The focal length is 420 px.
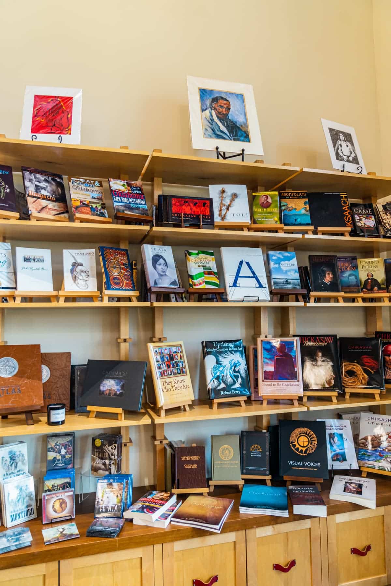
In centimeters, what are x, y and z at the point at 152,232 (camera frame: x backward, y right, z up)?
(-220, -23, 32)

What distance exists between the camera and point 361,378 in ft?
8.18

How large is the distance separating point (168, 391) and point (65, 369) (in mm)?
553

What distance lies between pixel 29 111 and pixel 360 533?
8.99 feet

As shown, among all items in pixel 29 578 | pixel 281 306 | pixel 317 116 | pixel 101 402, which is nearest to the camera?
pixel 29 578

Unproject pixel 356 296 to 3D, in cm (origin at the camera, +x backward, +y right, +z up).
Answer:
(-256, 99, -2)

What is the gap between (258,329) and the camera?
2.57 m

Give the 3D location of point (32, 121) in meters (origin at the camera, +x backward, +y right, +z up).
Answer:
(-2.10, -0.83, 0.87)

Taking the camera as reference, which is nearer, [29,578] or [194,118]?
[29,578]

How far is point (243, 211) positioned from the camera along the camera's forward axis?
94.6 inches

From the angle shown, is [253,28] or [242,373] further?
[253,28]

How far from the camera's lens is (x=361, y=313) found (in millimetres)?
2873

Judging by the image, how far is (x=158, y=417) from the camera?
206 cm

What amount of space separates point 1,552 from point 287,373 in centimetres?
159

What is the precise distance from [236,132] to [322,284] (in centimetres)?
103

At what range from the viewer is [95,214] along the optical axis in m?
2.17

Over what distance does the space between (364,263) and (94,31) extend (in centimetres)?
218

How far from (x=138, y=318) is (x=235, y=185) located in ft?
3.17

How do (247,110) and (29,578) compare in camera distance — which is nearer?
(29,578)

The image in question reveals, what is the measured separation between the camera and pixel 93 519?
193 centimetres

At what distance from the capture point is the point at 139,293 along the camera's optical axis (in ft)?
7.61

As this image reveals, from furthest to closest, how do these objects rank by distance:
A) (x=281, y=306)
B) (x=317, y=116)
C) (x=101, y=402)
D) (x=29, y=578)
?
(x=317, y=116) → (x=281, y=306) → (x=101, y=402) → (x=29, y=578)

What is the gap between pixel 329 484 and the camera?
234 cm
